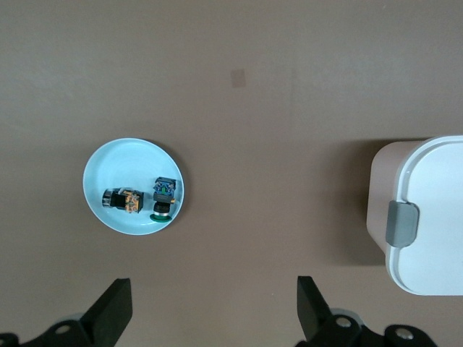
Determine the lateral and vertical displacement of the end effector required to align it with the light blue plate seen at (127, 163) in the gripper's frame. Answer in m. Go 0.188 m left and 0.056 m up.
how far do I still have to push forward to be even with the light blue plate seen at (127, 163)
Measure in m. Approx. 0.364 m.
